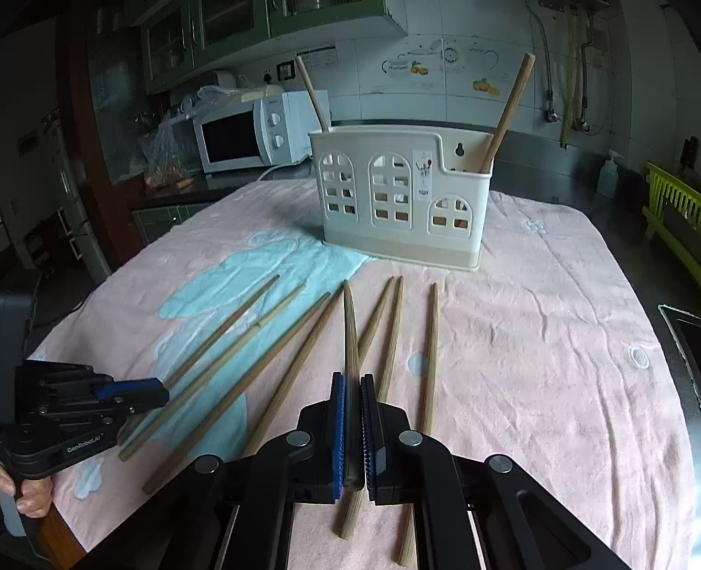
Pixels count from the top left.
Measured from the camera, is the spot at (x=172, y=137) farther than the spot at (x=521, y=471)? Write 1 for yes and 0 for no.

1

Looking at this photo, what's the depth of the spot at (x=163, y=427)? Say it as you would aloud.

seventeen centimetres

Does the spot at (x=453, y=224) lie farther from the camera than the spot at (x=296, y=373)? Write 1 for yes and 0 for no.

1

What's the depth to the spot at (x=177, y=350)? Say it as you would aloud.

twenty-four centimetres

